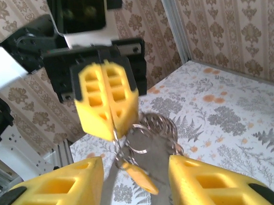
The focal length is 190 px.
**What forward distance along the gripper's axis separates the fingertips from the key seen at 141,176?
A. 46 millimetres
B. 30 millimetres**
B

